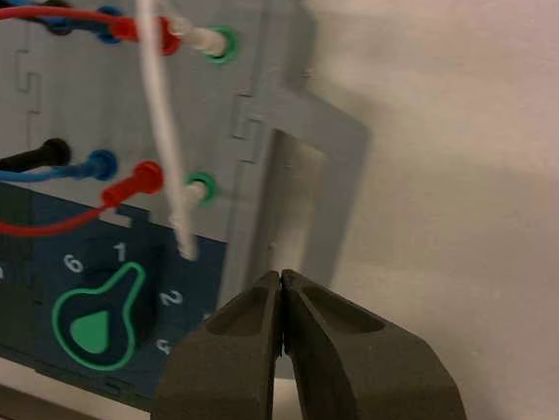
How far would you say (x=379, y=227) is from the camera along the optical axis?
0.782 feet

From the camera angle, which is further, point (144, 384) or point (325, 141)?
point (144, 384)

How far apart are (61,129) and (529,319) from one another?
0.264 m

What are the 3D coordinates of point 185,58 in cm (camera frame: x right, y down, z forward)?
(-3.7, -5.9, 16.0)

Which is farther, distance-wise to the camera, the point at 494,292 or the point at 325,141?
the point at 494,292

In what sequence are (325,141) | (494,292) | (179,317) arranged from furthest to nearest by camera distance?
(494,292) > (179,317) > (325,141)

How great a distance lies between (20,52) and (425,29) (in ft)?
0.615

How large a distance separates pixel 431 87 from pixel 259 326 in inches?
6.72

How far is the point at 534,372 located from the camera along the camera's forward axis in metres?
0.249

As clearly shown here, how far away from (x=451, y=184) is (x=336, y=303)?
0.149 meters

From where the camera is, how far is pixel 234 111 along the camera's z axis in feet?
0.531

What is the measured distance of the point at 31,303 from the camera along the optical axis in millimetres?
212

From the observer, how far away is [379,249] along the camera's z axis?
0.242 meters

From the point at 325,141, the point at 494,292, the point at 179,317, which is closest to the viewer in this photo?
the point at 325,141

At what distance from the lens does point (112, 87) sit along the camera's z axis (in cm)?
16.9

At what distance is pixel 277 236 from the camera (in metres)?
0.224

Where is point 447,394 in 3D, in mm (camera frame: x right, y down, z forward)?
(28, 31, 71)

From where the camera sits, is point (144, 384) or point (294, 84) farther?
point (144, 384)

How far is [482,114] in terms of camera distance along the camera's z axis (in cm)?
21.3

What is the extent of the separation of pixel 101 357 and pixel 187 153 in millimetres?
102

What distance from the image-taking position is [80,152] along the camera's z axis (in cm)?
18.0

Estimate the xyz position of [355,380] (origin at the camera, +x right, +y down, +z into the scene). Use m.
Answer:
(0.013, 0.029, 0.072)

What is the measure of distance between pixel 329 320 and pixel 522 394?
22.6 cm
